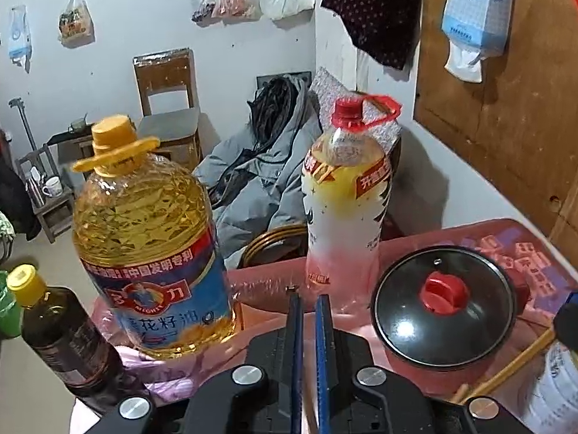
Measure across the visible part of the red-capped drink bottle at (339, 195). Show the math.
Real size ≈ 9.7 cm
Edge pixels: (302, 190), (387, 203)
Size in the image = sqrt((387 - 302)^2 + (203 - 190)^2) = 86 px
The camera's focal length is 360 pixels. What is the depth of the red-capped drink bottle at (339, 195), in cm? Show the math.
Depth = focal length * real size / size in the image = 360 * 9.7 / 86 = 40.6 cm
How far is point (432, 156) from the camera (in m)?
1.098
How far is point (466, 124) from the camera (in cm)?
89.1
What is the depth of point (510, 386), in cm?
40.7
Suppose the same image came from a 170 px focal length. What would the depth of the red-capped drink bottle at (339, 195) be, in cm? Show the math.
Depth = focal length * real size / size in the image = 170 * 9.7 / 86 = 19.2 cm
